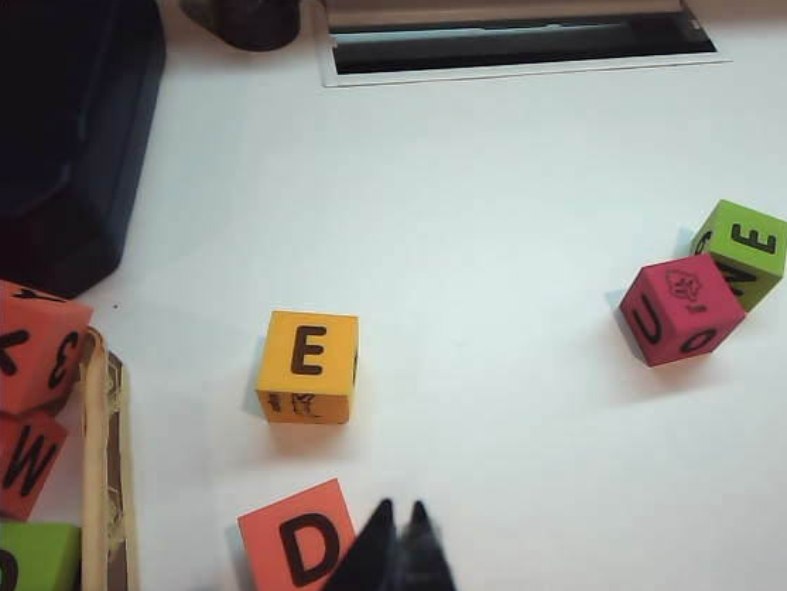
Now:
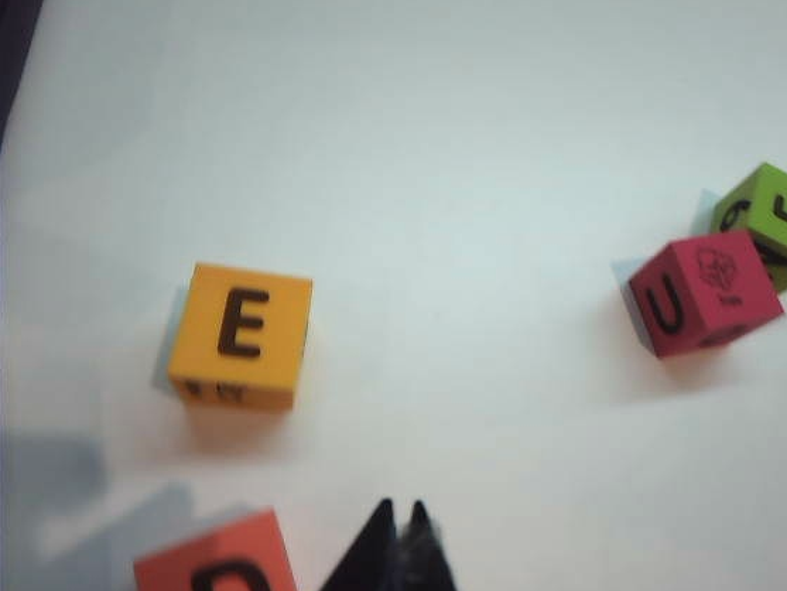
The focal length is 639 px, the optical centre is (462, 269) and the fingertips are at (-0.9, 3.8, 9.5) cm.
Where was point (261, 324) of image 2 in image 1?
[322, 349]
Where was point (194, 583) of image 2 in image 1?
[281, 530]
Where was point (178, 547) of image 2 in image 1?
[269, 506]
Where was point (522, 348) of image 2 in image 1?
[531, 365]
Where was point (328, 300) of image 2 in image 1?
[373, 336]
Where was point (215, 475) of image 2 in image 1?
[293, 471]
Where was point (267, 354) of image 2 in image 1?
[327, 370]
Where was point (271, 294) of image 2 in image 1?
[328, 328]
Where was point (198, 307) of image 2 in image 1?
[275, 341]
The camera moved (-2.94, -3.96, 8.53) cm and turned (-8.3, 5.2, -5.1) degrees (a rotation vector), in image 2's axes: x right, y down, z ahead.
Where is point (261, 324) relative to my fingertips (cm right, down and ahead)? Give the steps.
Match in image 1: (322, 349)
Lens distortion: small
Without the rotation = (322, 349) rotated by (8.3, -5.2, 5.1) degrees = (258, 241)
Parallax in y = 241 - 324 = -83 px
Pixels from centre = 241 - 269 = -28 px
Depth = (focal length · move down - pixels from centre · move ahead) / parallax = (639 · (-3.96) - (-28) · 8.53) / (-83) = (-2530.44 - (-238.84)) / (-83) = -2291.6 / (-83) = 27.6 cm
Right of the camera = (x - centre x) · depth / focal length = (261 - 462) · 27.6 / 639 = -8.7 cm
Down from the camera = (y - centre y) · depth / focal length = (324 - 269) · 27.6 / 639 = 2.4 cm
Offset = (right, down, depth) - fingertips = (-8.7, 2.4, 27.6) - (-0.9, 3.8, 9.5) = (-7.8, -1.4, 18.1) cm
If I closed now, would that point be between the fingertips? no
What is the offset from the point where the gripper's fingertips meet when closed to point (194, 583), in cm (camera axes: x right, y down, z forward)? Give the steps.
Match in image 1: (281, 530)
Lens distortion: small
Without the rotation = (281, 530) rotated by (8.3, -5.2, 5.1) degrees = (208, 415)
Parallax in y = 415 - 583 = -168 px
Pixels from centre = 415 - 269 = 146 px
Depth = (focal length · move down - pixels from centre · move ahead) / parallax = (639 · (-3.96) - 146 · 8.53) / (-168) = (-2530.44 - 1245.38) / (-168) = -3775.82 / (-168) = 22.5 cm
Right of the camera = (x - centre x) · depth / focal length = (194 - 462) · 22.5 / 639 = -9.4 cm
Down from the camera = (y - centre y) · depth / focal length = (583 - 269) · 22.5 / 639 = 11.1 cm
Offset = (right, down, depth) - fingertips = (-9.4, 11.1, 22.5) - (-0.9, 3.8, 9.5) = (-8.5, 7.3, 13.0) cm
If I closed now, would that point be between the fingertips? no
